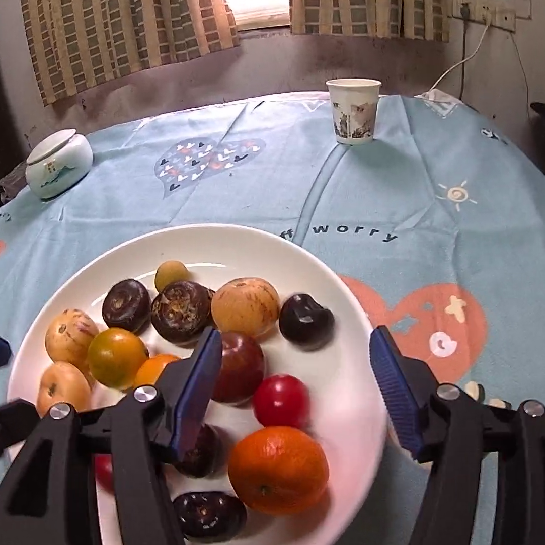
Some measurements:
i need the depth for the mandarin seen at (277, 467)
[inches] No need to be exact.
4

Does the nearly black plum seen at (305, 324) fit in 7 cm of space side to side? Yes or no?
yes

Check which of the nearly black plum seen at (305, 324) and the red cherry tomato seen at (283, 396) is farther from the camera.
nearly black plum

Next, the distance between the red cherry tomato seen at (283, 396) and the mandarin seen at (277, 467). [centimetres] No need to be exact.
4

